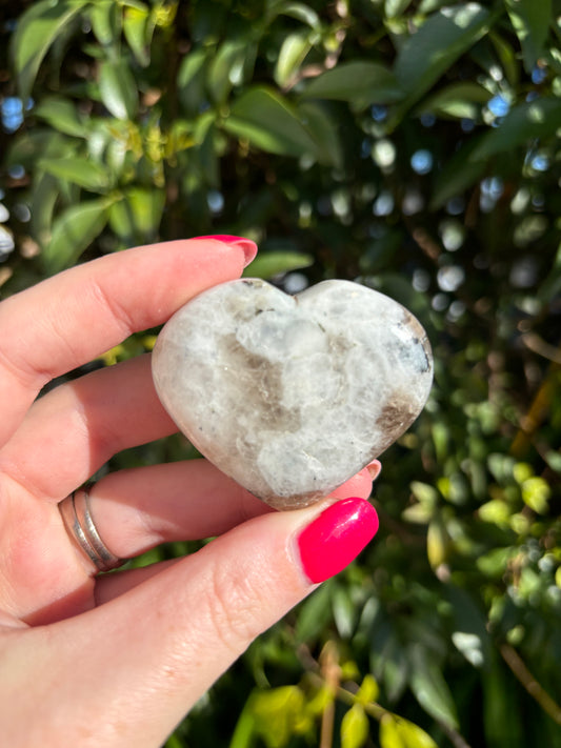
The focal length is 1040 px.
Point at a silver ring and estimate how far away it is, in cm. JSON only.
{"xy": [86, 530], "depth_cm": 24.7}
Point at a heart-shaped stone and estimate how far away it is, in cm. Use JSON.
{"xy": [292, 382], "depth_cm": 21.0}
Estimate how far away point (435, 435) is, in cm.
28.0
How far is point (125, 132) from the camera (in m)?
0.253
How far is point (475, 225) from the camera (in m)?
0.313
